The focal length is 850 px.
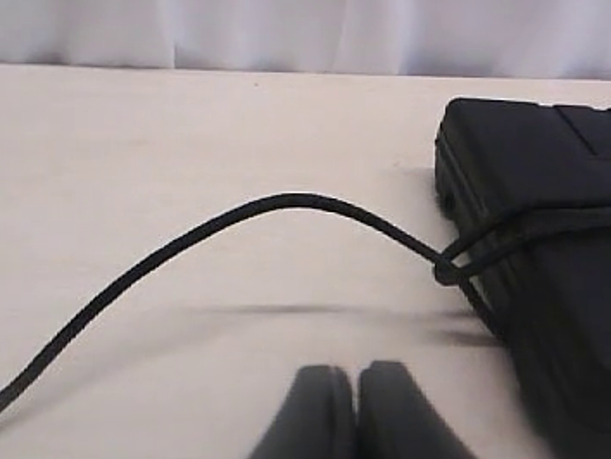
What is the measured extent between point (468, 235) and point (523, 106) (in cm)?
15.1

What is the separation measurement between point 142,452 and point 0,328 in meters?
0.102

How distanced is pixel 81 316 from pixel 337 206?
0.413 feet

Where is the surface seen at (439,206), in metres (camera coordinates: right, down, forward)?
(0.085, -0.015, 0.536)

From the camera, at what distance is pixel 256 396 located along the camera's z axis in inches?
14.95

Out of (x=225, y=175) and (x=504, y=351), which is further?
(x=225, y=175)

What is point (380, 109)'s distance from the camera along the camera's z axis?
64.8 cm

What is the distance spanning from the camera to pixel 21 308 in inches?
16.33

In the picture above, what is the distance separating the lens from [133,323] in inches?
16.25

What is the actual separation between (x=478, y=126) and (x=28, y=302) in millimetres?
268

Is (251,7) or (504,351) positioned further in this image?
(251,7)

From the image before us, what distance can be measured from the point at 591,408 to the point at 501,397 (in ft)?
0.226

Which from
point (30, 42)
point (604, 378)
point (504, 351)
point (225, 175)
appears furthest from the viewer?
point (30, 42)

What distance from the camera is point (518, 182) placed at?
0.441m

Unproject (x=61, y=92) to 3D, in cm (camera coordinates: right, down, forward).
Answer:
(-17.2, -9.7, 61.4)

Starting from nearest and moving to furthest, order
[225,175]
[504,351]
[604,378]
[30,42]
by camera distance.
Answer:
[604,378] < [504,351] < [225,175] < [30,42]

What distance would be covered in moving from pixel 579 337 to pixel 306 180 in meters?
0.244

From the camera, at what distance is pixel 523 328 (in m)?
0.386

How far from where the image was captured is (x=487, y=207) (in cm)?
44.2

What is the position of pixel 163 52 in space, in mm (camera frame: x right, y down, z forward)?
(-108, -135, 658)

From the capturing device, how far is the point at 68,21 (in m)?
0.631

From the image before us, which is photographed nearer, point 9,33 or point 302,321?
point 302,321

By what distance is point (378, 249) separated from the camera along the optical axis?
48.6 cm
